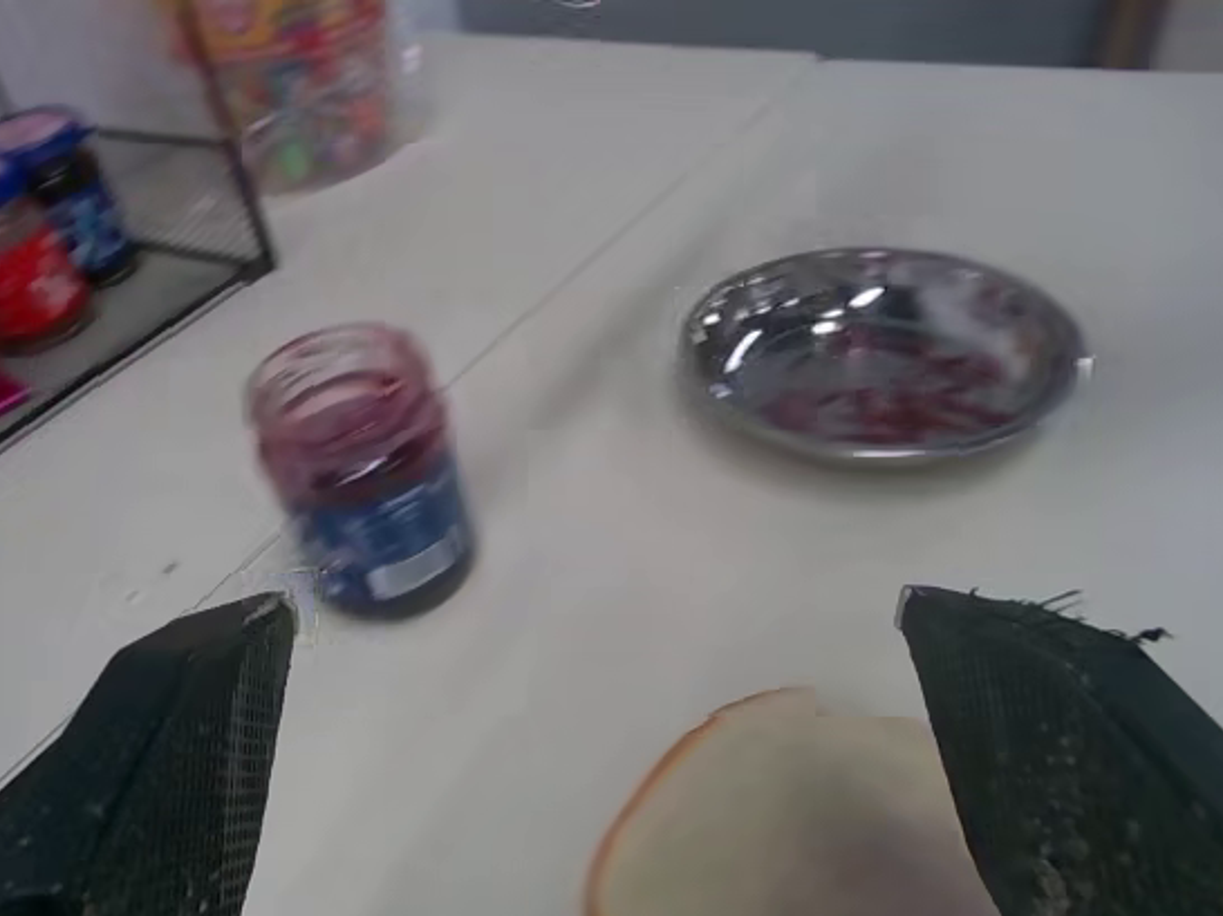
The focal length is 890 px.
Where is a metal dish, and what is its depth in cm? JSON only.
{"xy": [845, 357], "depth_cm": 34.9}
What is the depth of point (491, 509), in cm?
32.3
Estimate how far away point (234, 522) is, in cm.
33.7
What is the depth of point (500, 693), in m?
0.262
